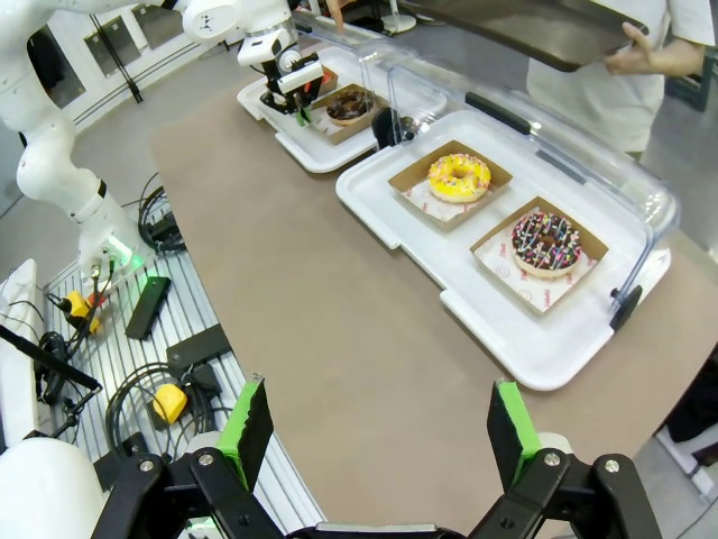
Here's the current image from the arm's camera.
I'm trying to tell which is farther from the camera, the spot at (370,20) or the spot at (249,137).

the spot at (370,20)

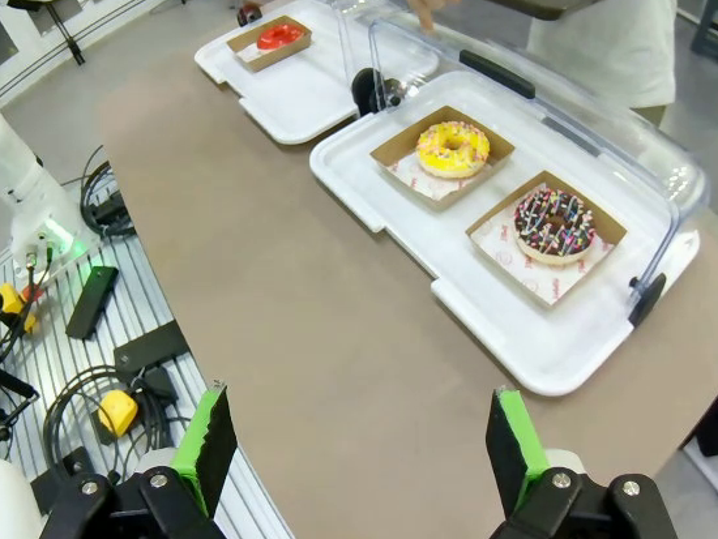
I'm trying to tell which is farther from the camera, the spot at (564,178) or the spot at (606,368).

the spot at (564,178)

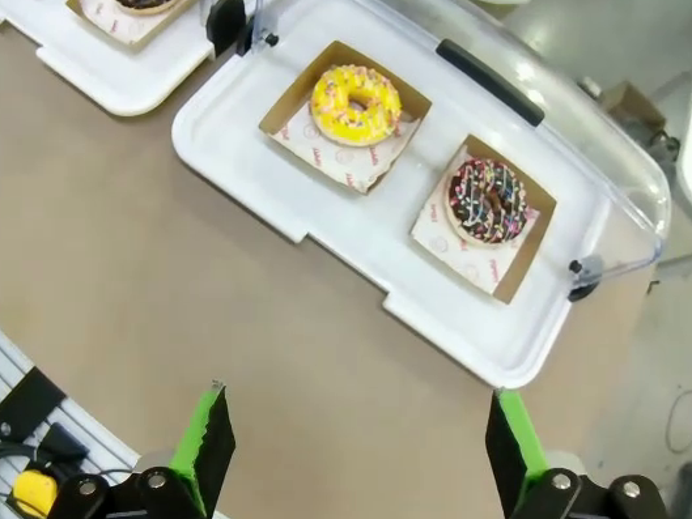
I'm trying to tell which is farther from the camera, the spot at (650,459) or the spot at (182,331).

the spot at (650,459)

